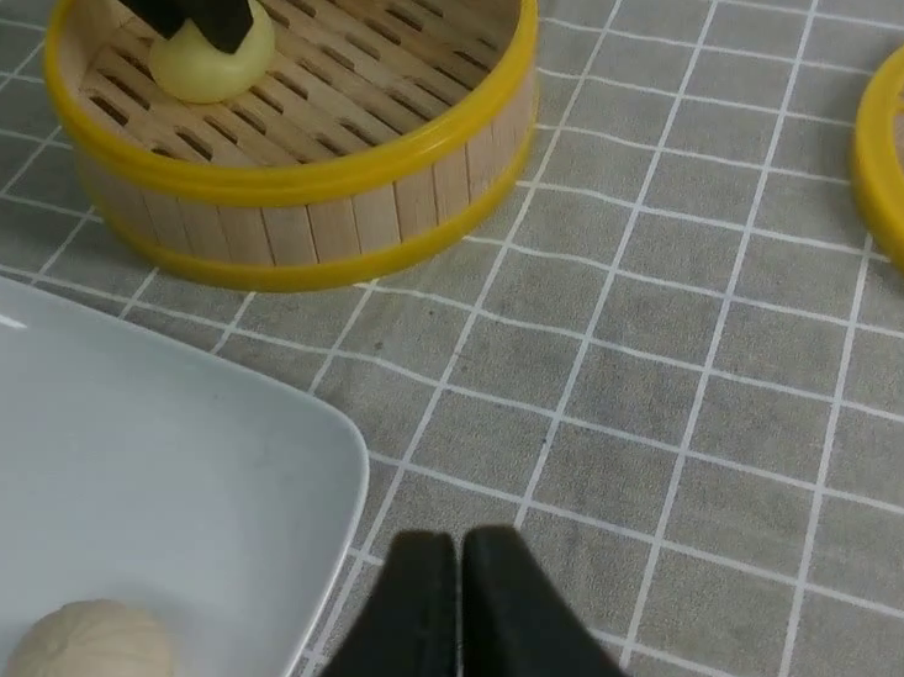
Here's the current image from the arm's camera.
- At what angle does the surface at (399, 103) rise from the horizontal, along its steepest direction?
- 2°
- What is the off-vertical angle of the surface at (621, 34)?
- 90°
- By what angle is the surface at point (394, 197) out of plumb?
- 3°
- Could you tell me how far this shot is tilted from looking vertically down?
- 39°
